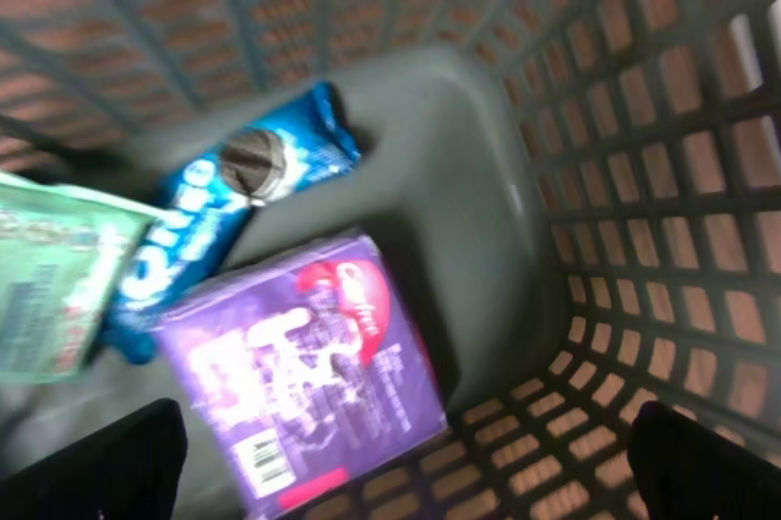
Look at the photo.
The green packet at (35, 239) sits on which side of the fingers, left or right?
left
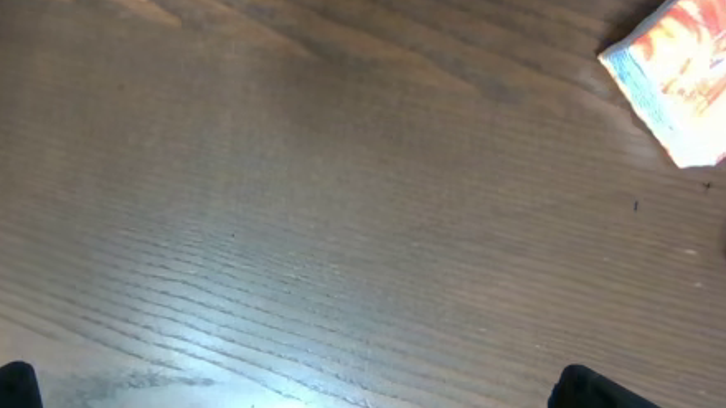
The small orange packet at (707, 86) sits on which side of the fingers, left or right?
right
